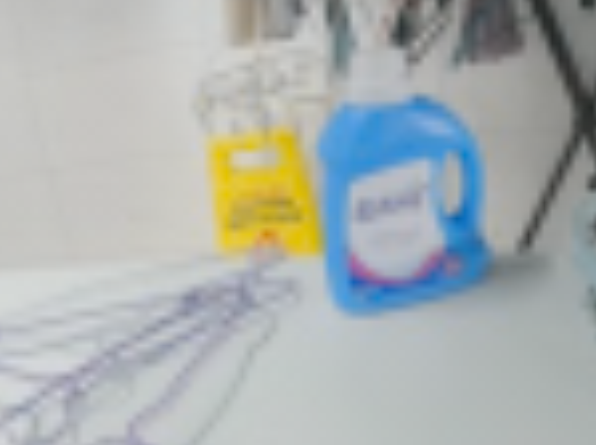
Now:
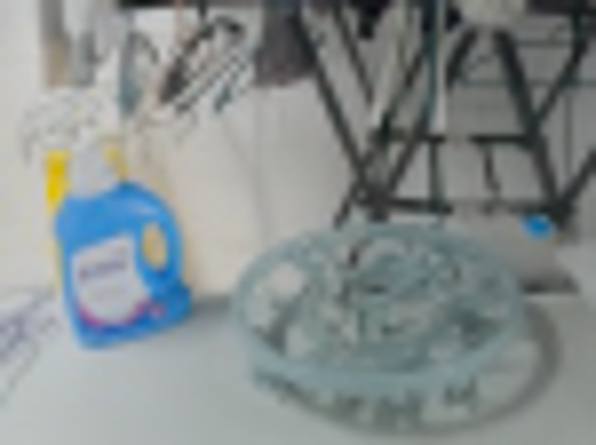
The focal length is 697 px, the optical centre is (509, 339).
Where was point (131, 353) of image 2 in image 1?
[418, 318]
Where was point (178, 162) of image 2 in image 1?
hidden
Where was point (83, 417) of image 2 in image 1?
[373, 394]
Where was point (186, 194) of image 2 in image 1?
hidden
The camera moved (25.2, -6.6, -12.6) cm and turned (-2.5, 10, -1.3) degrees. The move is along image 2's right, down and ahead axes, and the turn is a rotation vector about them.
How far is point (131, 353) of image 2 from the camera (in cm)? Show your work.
Match in image 1: (418, 318)
Lens distortion: too large to triangulate
Estimated depth ≈ 72.2 cm
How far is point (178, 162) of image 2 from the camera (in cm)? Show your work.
Match in image 1: hidden, so can't triangulate
Estimated depth ≈ 178.0 cm
